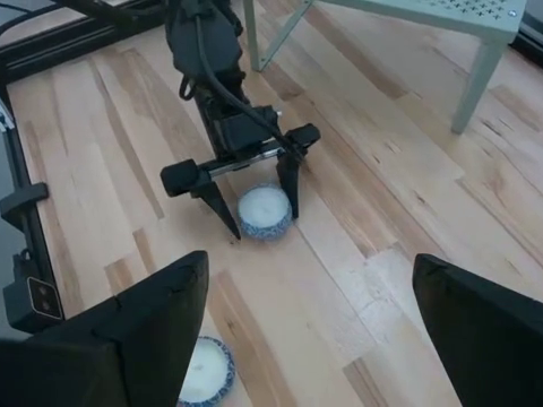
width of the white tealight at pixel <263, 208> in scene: 56 mm
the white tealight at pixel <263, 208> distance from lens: 413 mm
